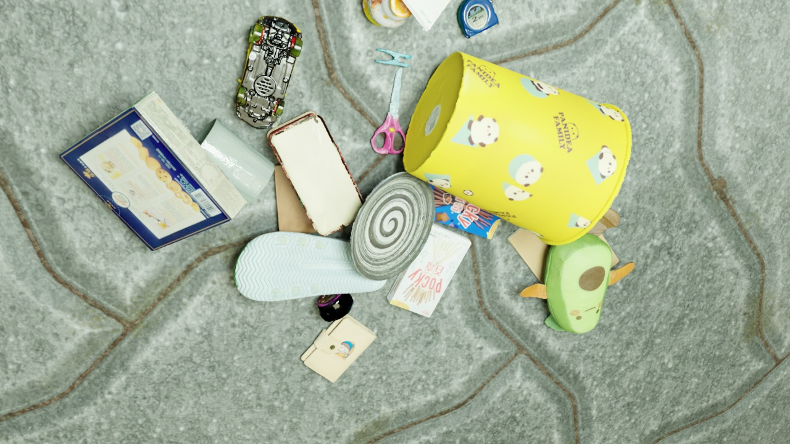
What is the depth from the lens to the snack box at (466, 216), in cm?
94.8
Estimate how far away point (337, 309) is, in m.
0.914
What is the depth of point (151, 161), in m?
0.726
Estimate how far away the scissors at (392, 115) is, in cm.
86.9
